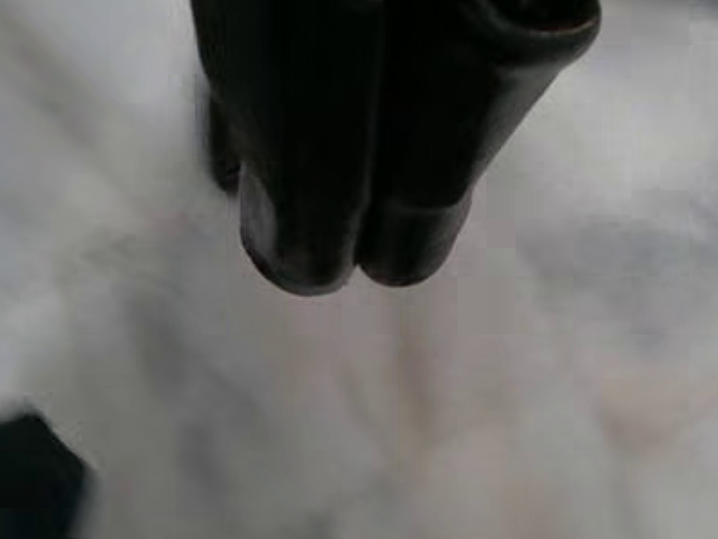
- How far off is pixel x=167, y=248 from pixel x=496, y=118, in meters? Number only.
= 0.52
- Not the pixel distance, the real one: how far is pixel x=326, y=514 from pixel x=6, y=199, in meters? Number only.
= 0.36
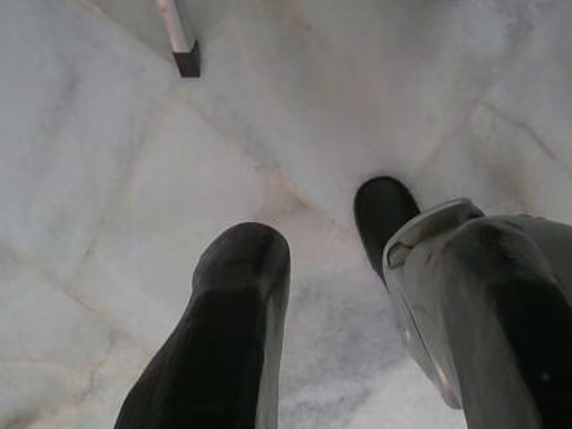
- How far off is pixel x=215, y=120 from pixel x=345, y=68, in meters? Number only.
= 0.15
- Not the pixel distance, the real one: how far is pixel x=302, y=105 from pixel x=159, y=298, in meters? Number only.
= 0.27
